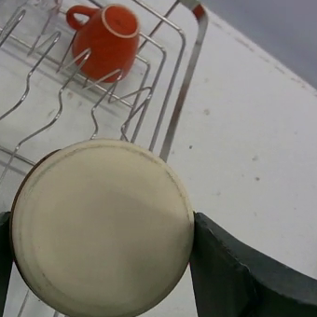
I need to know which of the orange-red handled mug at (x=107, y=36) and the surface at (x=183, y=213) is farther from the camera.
the orange-red handled mug at (x=107, y=36)
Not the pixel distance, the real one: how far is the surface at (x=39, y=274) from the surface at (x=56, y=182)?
3.1 cm
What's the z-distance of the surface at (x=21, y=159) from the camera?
33.3 cm
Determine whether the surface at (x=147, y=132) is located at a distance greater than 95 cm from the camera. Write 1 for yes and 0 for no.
0
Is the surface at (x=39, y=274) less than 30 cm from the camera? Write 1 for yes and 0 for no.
1
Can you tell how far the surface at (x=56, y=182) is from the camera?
12.0 cm
